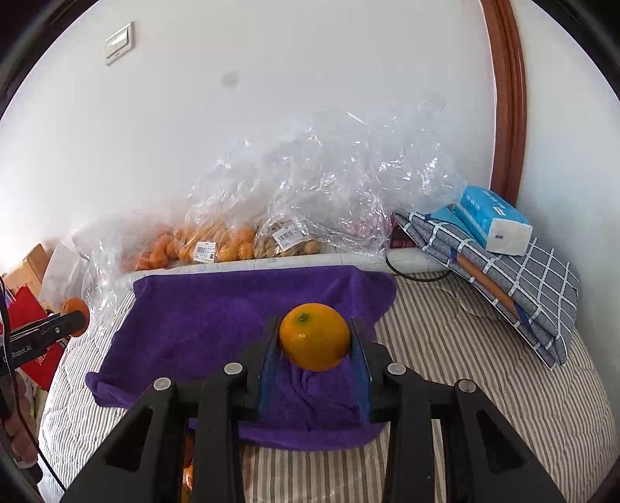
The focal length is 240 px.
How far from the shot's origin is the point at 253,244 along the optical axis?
15.23 inches

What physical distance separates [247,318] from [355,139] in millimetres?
261

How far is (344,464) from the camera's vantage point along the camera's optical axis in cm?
15.0

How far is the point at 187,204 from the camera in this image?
0.42m

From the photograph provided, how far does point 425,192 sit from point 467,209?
198 mm

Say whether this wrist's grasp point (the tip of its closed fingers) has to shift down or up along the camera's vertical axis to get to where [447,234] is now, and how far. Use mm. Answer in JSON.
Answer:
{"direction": "up", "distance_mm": 73}

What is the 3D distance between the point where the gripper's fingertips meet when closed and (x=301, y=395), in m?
0.12

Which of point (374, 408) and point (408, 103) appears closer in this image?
point (374, 408)

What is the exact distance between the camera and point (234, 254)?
14.52 inches

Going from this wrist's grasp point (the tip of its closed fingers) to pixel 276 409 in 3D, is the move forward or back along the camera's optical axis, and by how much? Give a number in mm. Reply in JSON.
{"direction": "forward", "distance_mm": 66}

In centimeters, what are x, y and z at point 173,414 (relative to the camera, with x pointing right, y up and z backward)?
(-4.4, -4.7, -5.3)

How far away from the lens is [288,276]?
309 mm

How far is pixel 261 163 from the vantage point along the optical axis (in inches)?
15.12

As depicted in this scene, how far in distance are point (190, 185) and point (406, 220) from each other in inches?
15.70

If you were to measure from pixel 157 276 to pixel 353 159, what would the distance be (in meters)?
0.34

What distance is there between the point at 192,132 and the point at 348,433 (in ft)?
1.62

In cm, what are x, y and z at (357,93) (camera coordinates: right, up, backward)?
(7.4, 29.4, -33.3)

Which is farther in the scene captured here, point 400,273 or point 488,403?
point 400,273

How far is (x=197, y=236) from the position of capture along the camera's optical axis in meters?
0.41

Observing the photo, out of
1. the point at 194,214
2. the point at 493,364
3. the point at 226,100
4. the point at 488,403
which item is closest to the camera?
the point at 488,403

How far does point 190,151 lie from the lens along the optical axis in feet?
1.23

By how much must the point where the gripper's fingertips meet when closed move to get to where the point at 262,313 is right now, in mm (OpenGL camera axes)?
(-65, -26, -157)

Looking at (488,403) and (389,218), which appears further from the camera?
(389,218)

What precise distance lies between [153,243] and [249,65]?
389mm

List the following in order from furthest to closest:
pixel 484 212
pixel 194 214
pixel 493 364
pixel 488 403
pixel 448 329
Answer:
1. pixel 194 214
2. pixel 484 212
3. pixel 448 329
4. pixel 493 364
5. pixel 488 403

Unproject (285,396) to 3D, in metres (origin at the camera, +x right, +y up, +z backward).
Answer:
(-0.028, -0.128, -0.203)

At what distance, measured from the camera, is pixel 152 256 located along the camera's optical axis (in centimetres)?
39.3
